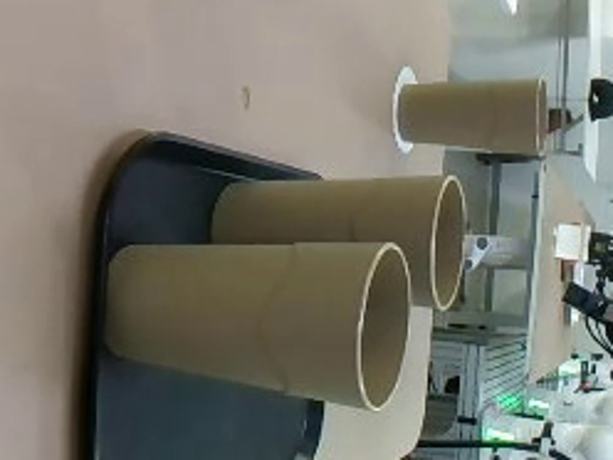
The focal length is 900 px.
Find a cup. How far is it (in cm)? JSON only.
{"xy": [307, 320], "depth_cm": 42.7}
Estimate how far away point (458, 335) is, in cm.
273.3
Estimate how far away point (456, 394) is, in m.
2.61
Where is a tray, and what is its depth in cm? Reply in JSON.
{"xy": [181, 453], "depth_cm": 58.8}
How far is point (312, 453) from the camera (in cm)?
78.3
